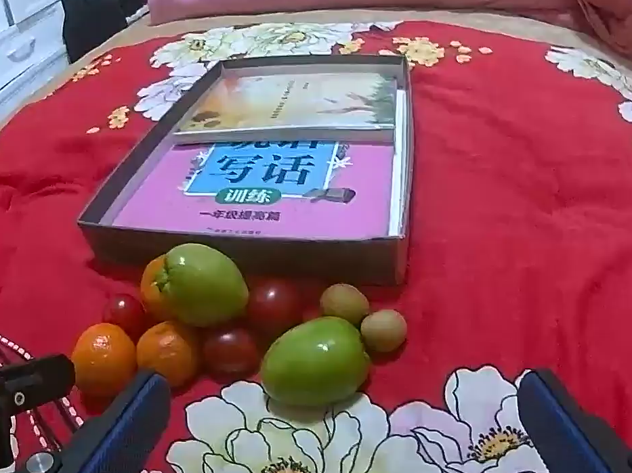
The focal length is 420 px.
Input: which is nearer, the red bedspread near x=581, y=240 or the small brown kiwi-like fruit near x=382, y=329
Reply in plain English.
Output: Closer: the small brown kiwi-like fruit
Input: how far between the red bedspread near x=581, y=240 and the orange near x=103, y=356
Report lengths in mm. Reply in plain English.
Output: Straight line: 303 millimetres.
